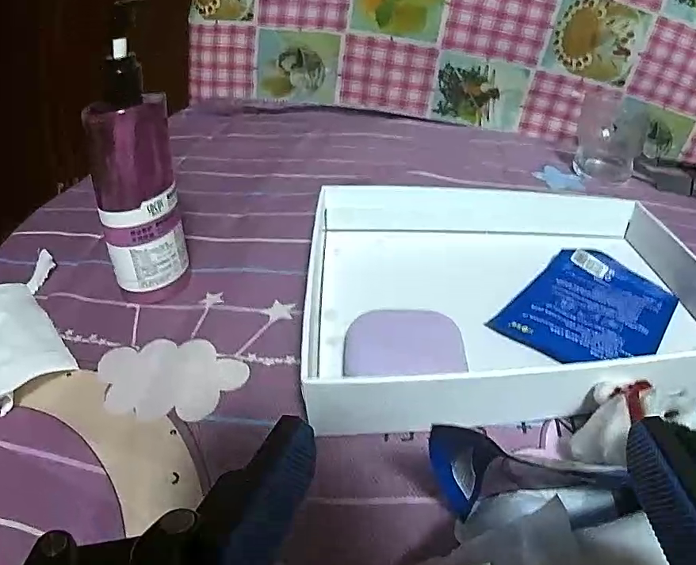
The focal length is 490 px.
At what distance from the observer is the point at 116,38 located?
0.237 meters

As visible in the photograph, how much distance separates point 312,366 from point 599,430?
13.6 centimetres

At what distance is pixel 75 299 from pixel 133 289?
0.187ft

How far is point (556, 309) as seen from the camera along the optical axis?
0.285 meters

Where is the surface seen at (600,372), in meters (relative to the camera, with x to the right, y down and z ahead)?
(0.116, 0.043, 0.201)

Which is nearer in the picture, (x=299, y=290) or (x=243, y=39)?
(x=299, y=290)

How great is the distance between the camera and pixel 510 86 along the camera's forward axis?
0.566 meters

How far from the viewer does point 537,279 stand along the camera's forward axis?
31.6 centimetres

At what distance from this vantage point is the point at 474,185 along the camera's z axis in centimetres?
46.0

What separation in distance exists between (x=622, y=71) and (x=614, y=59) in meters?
0.021

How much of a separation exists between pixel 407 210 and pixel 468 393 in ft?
0.630

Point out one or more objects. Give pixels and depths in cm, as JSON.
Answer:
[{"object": "blue packet", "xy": [584, 307], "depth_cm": 28.6}, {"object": "white tray", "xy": [537, 395], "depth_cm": 20.9}, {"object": "purple striped tabletop", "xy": [475, 150], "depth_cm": 54.1}]

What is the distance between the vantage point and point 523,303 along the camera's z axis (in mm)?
293

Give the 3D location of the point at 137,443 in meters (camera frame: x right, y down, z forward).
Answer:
(-0.111, 0.078, 0.221)

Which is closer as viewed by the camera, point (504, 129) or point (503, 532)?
point (503, 532)

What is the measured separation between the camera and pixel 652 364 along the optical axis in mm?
198

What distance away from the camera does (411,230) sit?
377 millimetres

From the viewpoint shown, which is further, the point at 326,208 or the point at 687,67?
the point at 687,67
